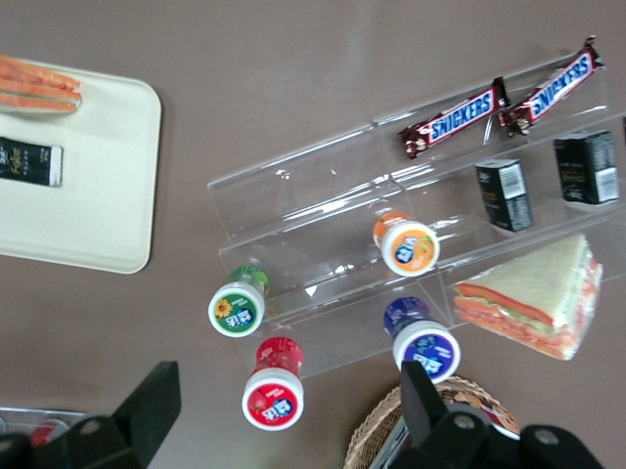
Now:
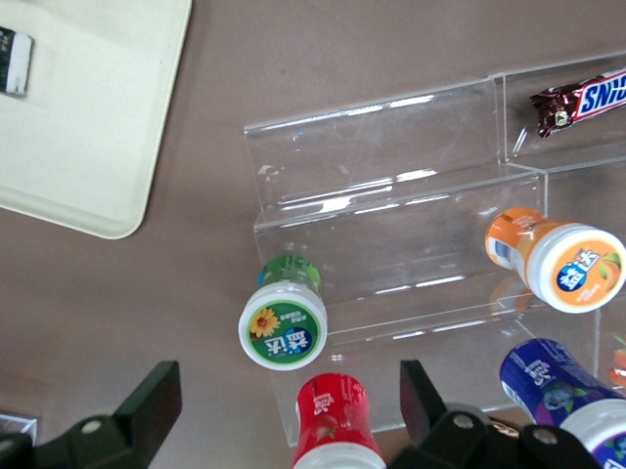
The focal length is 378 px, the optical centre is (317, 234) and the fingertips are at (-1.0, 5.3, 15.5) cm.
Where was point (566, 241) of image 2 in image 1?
[395, 232]
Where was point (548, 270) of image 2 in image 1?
[388, 252]
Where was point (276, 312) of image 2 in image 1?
[228, 301]
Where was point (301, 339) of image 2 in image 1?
[247, 315]
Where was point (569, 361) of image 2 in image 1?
[416, 306]
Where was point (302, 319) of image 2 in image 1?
[245, 302]
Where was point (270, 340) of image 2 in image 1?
[228, 318]
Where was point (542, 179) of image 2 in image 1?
[404, 190]
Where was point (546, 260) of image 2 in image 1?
[386, 246]
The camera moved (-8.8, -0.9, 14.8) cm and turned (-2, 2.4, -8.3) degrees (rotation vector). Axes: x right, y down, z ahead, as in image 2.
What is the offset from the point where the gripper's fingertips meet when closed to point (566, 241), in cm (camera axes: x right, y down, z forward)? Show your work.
Same point in image 1: (395, 232)
Lens distortion: small
Without the rotation = (395, 232) rotated by (2, -2.4, 8.3) degrees = (379, 229)
Shift in x = 379 − 566 = -187 px
Pixels from centre = 379 − 317 = 62 px
Depth = (focal length × move right − pixels from centre × move ahead) / shift = (378 × (-8.8) − 62 × 14.8) / (-187) = (-3326.4 − 917.6) / (-187) = -4244 / (-187) = 22.7 cm
Right of the camera = (x − centre x) × depth / focal length = (566 − 317) × 22.7 / 378 = 15.0 cm
Down from the camera = (y − centre y) × depth / focal length = (241 − 234) × 22.7 / 378 = 0.4 cm
From the fingertips = (right, down, depth) − fingertips = (15.0, 0.4, 22.7) − (-1.0, 5.3, 15.5) = (16.0, -4.9, 7.2) cm
Is that point where the fingertips would close? no
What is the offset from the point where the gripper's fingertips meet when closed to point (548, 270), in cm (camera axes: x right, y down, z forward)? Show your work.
Same point in image 1: (388, 252)
Lens distortion: small
Without the rotation = (388, 252) rotated by (2, -2.4, 8.3) degrees = (369, 248)
Shift in x = 369 − 548 = -179 px
Pixels from centre = 369 − 317 = 52 px
Depth = (focal length × move right − pixels from centre × move ahead) / shift = (378 × (-8.8) − 52 × 14.8) / (-179) = (-3326.4 − 769.6) / (-179) = -4096 / (-179) = 22.9 cm
Right of the camera = (x − centre x) × depth / focal length = (548 − 317) × 22.9 / 378 = 14.0 cm
Down from the camera = (y − centre y) × depth / focal length = (270 − 234) × 22.9 / 378 = 2.2 cm
From the fingertips = (right, down, depth) − fingertips = (14.0, 2.2, 22.9) − (-1.0, 5.3, 15.5) = (15.0, -3.1, 7.4) cm
Is that point where the fingertips would close? no
